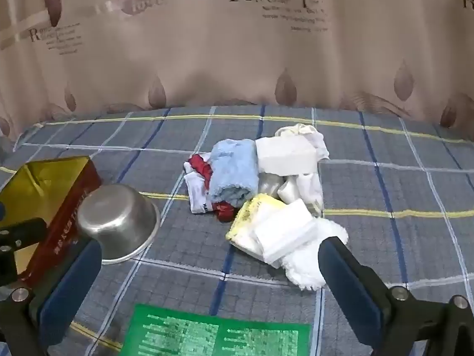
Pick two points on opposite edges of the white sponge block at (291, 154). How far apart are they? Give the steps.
Physical size ≈ 6.9 cm
Edges: (257, 158), (316, 152)
Size in the image = √((316 − 257)² + (158 − 152)²) = 59 px
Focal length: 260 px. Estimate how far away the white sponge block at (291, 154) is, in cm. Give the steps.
Depth = focal length × physical size / size in the image = 260 × 6.9 / 59 = 30.4 cm
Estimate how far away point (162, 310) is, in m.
0.173
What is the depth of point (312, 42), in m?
0.409
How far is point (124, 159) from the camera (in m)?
0.454
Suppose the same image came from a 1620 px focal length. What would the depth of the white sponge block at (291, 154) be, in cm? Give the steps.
Depth = focal length × physical size / size in the image = 1620 × 6.9 / 59 = 189.5 cm
